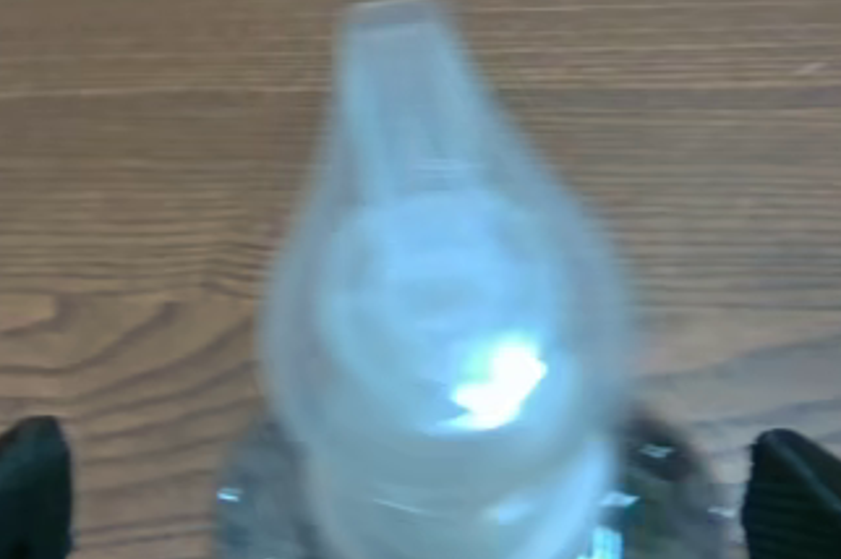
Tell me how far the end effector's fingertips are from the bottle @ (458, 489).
Close to 1.0 cm.

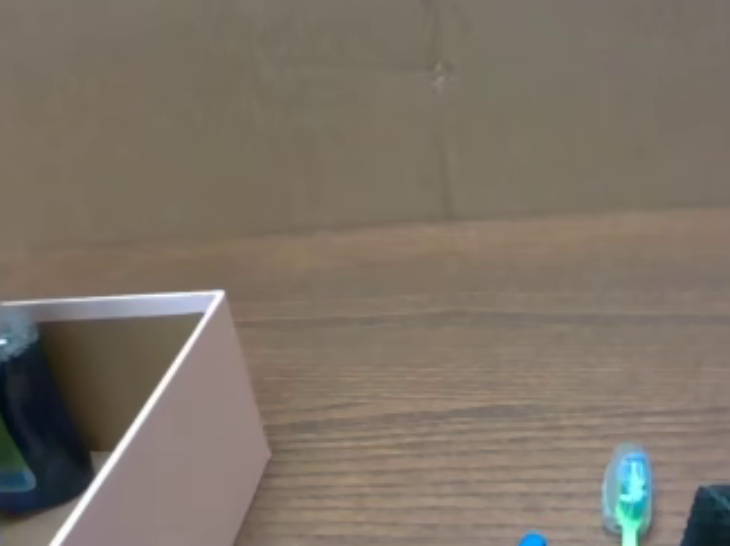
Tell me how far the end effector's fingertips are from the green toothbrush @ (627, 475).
Close to 25.9 cm.

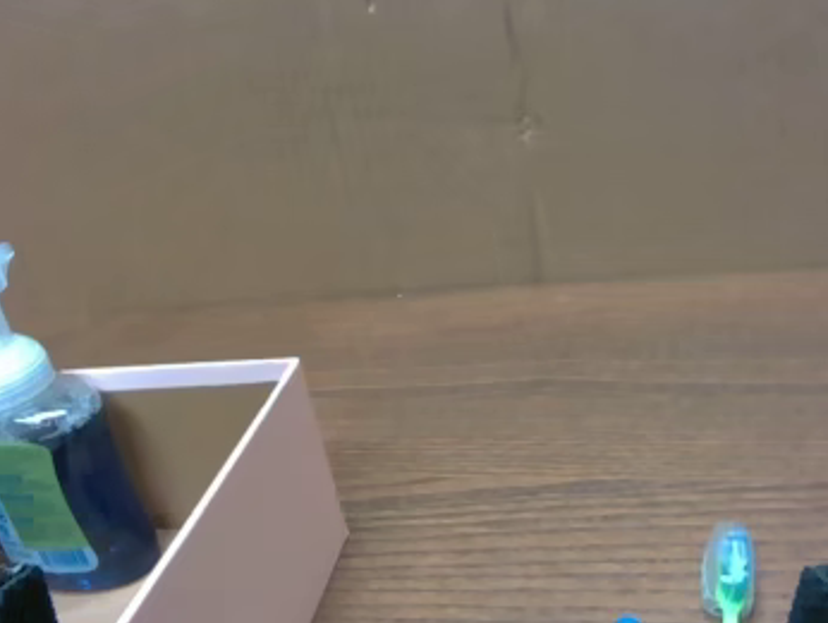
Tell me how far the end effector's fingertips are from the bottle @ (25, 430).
Close to 31.1 cm.

